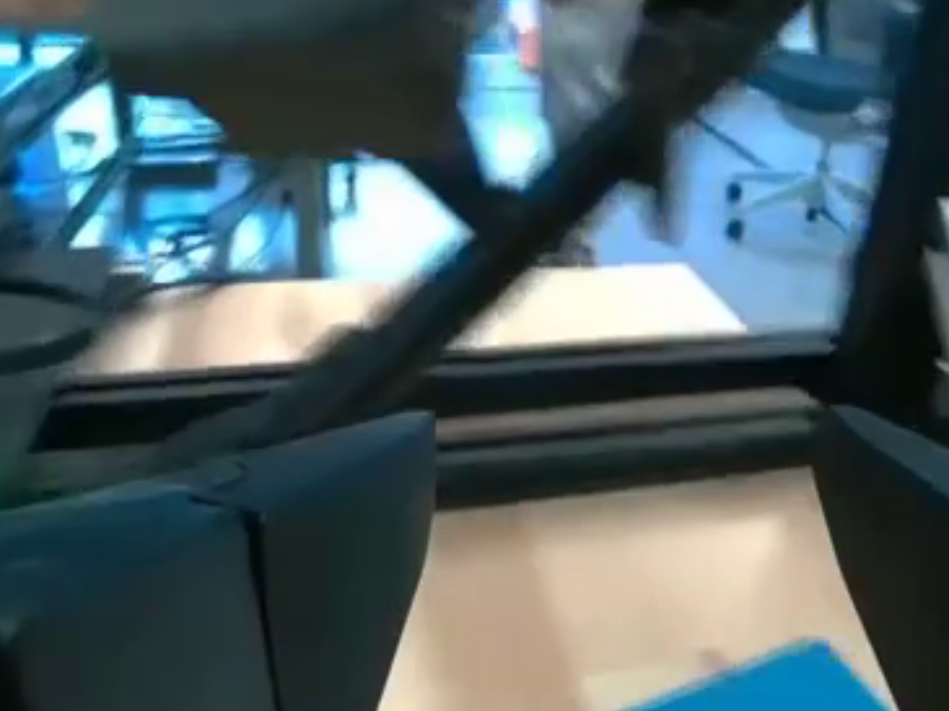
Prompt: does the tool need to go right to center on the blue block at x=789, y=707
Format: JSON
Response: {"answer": true}

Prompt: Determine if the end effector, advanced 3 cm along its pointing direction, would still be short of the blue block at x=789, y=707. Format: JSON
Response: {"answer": true}

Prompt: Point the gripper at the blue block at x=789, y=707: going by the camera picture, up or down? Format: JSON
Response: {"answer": "down"}

